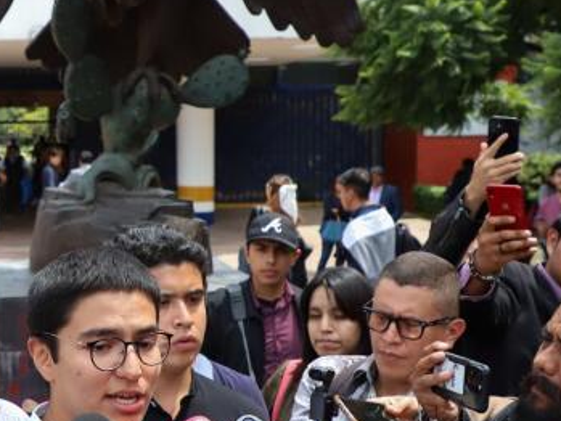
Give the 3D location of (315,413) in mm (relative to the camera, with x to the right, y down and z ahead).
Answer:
(94, 549, 3344)

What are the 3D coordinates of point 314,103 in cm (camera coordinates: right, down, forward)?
(68, -224, 2621)

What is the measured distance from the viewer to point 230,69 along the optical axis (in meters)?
5.97

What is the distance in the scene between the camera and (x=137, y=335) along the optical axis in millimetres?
2450

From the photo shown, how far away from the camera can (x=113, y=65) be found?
5.95 meters

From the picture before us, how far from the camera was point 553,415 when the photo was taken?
292cm

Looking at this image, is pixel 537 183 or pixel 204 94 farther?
pixel 537 183

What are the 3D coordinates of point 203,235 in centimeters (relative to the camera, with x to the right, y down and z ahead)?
(-36, 12, 571)

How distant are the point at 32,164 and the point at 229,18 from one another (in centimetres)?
2191

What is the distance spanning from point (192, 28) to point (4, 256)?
1186 centimetres

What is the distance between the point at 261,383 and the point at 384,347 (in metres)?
1.56

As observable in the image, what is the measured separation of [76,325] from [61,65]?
4219 millimetres

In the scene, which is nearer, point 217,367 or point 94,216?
point 217,367

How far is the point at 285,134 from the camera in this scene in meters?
26.3

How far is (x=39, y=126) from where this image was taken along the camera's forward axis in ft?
102

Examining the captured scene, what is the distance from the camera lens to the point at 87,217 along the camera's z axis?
576 cm

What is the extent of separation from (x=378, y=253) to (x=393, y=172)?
831 inches

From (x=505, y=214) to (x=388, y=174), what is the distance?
23.6 meters

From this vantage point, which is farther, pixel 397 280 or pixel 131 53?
pixel 131 53

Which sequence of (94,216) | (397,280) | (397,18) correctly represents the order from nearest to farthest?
(397,280) → (94,216) → (397,18)

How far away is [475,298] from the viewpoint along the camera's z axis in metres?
4.08

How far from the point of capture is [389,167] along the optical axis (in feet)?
89.8

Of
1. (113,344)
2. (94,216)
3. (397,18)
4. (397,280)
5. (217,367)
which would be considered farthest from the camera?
(397,18)
